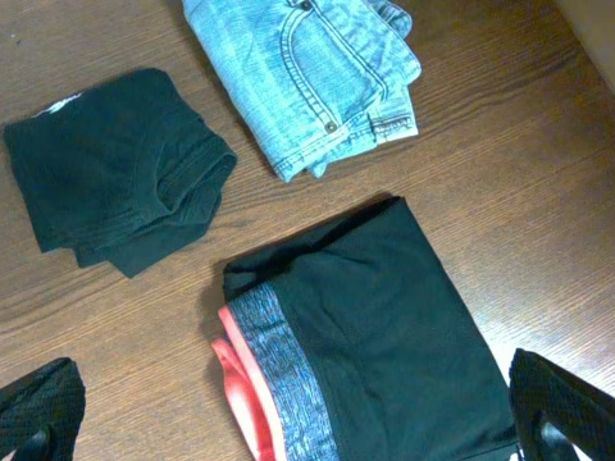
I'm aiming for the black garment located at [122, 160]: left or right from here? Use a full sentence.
The black garment located at [122, 160] is positioned to the gripper's left.
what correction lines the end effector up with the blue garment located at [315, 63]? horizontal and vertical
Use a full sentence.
Lining up the fingers on the blue garment located at [315, 63] means moving them 0.029 m right and 0.053 m up.
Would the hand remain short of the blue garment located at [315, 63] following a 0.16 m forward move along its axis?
yes
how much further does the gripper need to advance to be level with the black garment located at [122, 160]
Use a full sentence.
Only counting the approach direction, the black garment located at [122, 160] is forward of the fingertip plane by 0.258 m.
